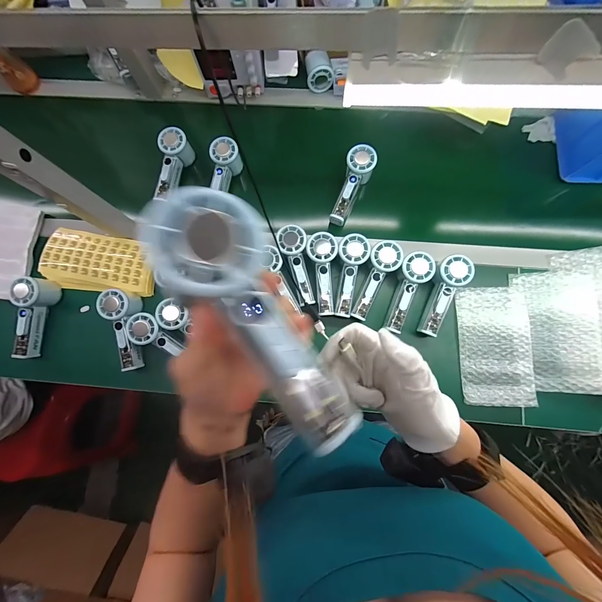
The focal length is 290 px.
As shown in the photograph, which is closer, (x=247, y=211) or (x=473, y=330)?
(x=247, y=211)

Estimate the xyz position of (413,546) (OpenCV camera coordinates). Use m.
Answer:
(0.070, 0.153, 0.179)

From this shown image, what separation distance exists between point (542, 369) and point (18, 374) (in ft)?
3.380

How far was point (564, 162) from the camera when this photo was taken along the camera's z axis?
0.580 meters

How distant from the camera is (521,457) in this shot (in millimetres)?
1155

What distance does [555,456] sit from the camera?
1173mm

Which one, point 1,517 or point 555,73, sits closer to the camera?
point 555,73

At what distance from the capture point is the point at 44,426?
88.9 centimetres

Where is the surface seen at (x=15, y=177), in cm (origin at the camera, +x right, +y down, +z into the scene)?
(-38.0, -16.5, 38.2)

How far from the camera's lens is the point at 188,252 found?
0.135 m

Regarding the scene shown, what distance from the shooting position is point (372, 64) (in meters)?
0.222

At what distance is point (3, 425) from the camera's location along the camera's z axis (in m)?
0.717

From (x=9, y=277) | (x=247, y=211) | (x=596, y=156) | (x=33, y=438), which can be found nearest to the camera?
(x=247, y=211)

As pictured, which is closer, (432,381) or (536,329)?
(432,381)

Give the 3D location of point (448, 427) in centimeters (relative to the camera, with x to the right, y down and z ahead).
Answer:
(11.3, 9.8, 22.2)

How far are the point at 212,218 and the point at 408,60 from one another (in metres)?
0.201

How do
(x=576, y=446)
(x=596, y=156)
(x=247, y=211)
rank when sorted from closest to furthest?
(x=247, y=211)
(x=596, y=156)
(x=576, y=446)

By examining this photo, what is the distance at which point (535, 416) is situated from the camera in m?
0.542

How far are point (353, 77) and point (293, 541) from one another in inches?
13.49

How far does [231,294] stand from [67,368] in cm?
73.1

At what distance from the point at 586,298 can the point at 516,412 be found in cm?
23.7

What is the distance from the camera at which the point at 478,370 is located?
53.4 cm

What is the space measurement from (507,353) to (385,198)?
0.496 m
